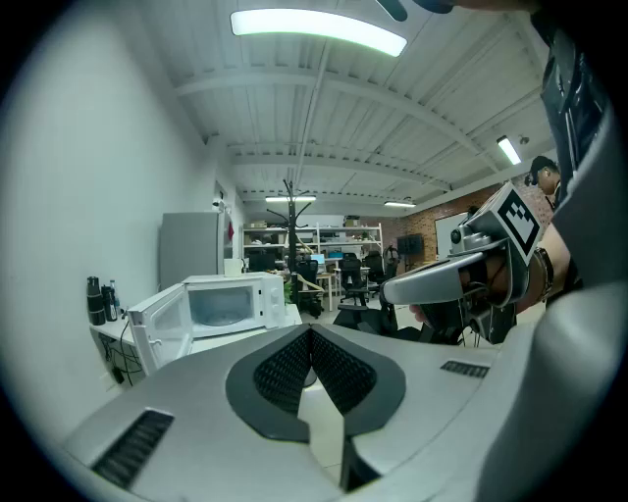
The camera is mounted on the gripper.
What's the z-distance of point (415, 225) from the camera? Round it.
Approx. 4.7m.
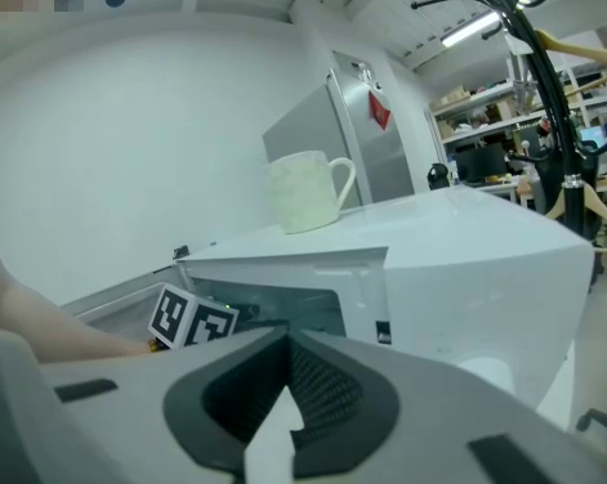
What's the z-distance of point (164, 277) from the camera? Round it.
Approx. 0.3m.
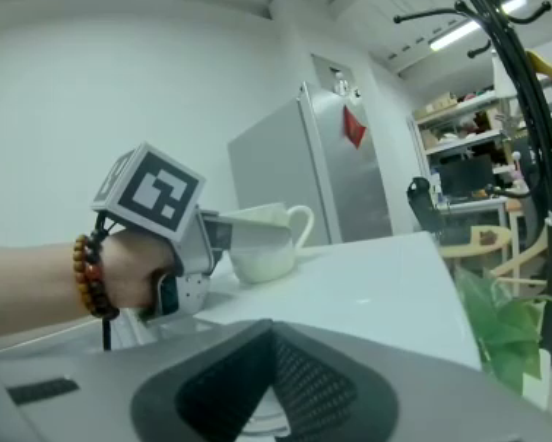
What's the z-distance of point (281, 32) from the camera? Round it.
Approx. 1.4m.
